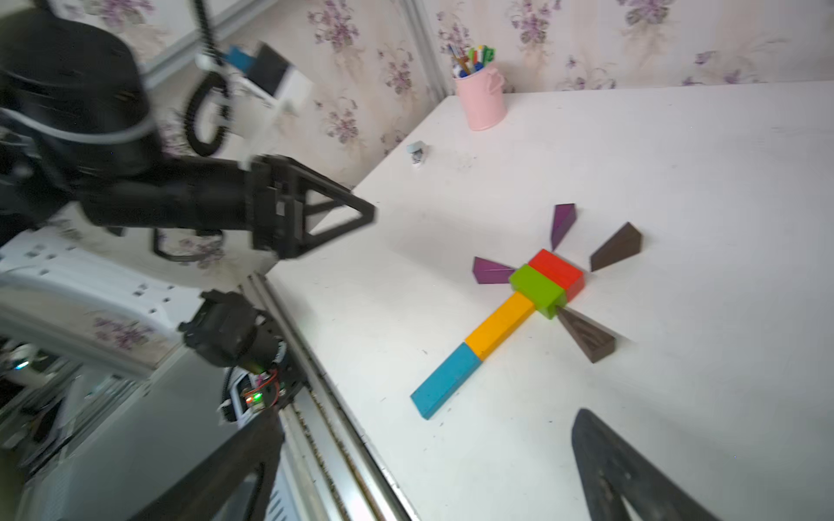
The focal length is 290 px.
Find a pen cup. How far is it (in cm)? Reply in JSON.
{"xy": [479, 93], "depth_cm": 62.4}
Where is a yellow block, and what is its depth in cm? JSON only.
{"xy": [514, 311], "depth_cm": 36.0}
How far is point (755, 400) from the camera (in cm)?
23.8
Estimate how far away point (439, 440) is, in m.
0.322
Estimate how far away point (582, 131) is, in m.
0.529
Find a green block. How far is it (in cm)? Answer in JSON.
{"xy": [528, 281], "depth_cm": 36.1}
